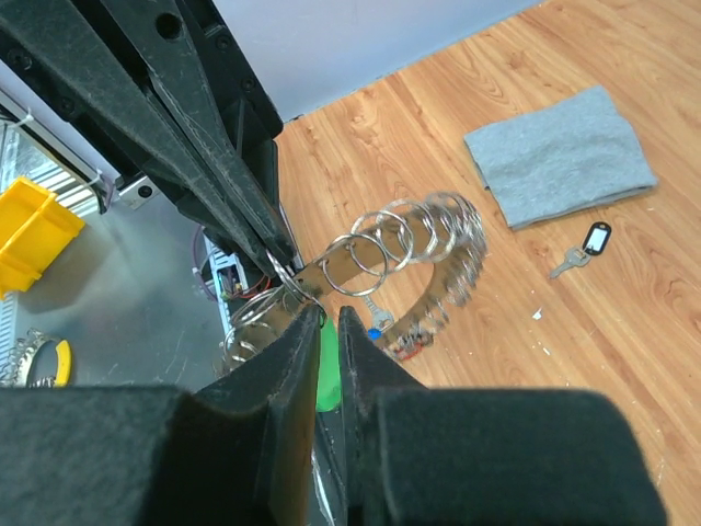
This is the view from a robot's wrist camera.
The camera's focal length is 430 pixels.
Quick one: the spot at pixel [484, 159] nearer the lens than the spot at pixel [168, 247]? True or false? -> true
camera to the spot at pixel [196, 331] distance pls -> 57.6 centimetres
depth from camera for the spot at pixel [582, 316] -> 46.0 centimetres
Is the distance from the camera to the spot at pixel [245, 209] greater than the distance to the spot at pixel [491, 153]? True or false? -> false
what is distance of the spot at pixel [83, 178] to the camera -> 73.3 centimetres
